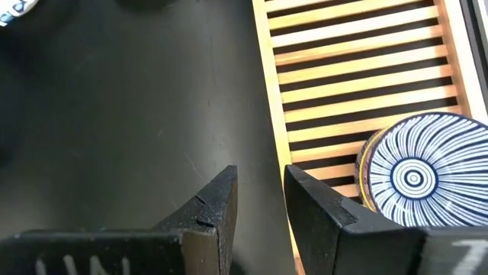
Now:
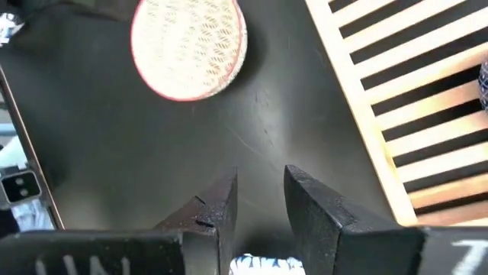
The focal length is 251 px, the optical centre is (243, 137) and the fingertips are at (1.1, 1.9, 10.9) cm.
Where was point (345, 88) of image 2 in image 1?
[277, 145]
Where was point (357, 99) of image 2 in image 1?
[284, 156]
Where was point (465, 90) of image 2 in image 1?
[346, 168]
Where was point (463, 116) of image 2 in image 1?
[342, 185]
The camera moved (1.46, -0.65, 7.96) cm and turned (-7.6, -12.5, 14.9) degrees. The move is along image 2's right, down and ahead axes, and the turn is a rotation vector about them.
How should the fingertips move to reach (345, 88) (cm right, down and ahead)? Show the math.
Match in image 1: (277, 145)
Lens distortion: small, but the point shifts too little to triangulate reliably
Depth by eye ≈ 23.9 cm
Right of the camera ≈ 9.9 cm
Down from the camera ≈ -4.7 cm
From the fingertips = (right, down, depth) - fingertips = (9.9, -4.7, 23.9) - (1.1, 1.9, 10.9) = (8.8, -6.6, 13.0) cm
Would closing now pinch that exact spot? no
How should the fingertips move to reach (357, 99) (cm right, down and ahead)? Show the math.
Match in image 1: (284, 156)
Lens distortion: small, but the point shifts too little to triangulate reliably
Depth by eye ≈ 23.7 cm
Right of the camera ≈ 11.0 cm
Down from the camera ≈ -3.6 cm
From the fingertips = (right, down, depth) - fingertips = (11.0, -3.6, 23.7) - (1.1, 1.9, 10.9) = (9.9, -5.5, 12.8) cm
Would closing now pinch that exact spot? no
